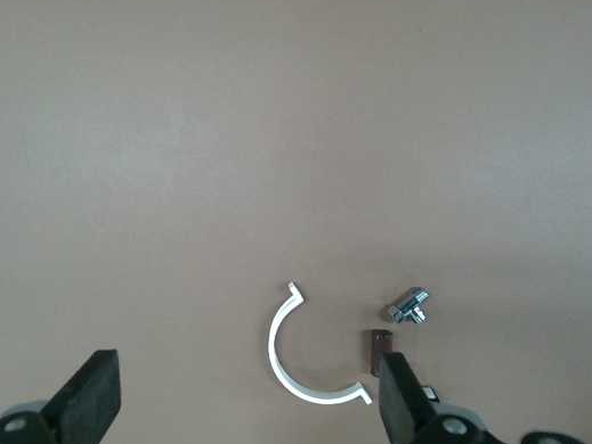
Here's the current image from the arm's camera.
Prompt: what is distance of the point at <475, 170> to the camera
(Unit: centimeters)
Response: Depth: 63.4 centimeters.

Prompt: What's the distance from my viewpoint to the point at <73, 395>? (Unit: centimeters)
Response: Roughly 12.0 centimeters from the viewpoint.

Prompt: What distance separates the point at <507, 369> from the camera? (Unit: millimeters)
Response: The depth is 652 millimeters.

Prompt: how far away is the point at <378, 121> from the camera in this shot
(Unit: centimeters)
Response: Looks like 62.5 centimeters.

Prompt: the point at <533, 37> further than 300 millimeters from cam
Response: Yes.

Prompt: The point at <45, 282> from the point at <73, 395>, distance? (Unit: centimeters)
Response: It's about 58.9 centimeters.

